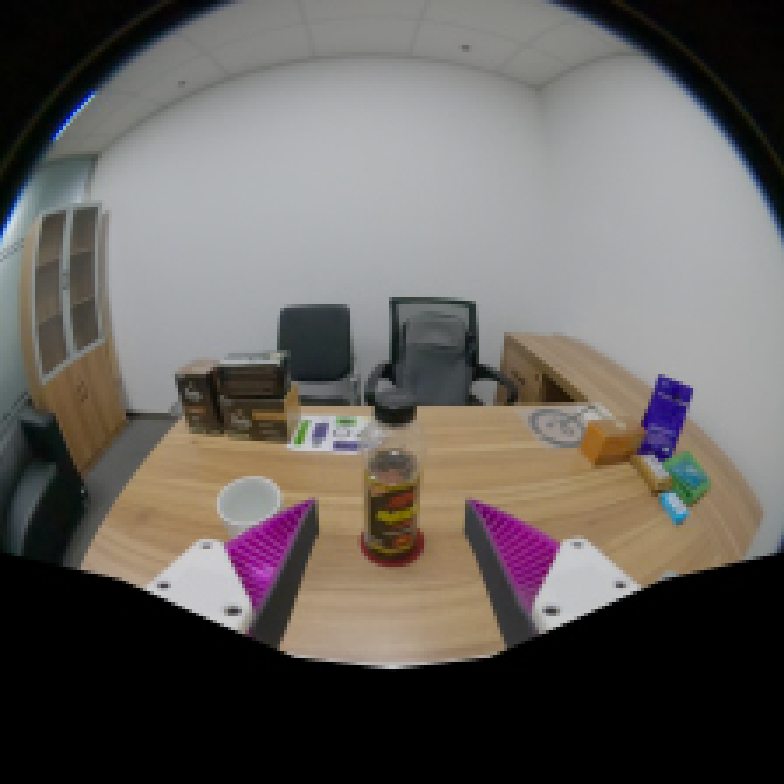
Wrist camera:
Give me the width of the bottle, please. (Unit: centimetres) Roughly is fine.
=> 5 centimetres.
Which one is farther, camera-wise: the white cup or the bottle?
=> The white cup.
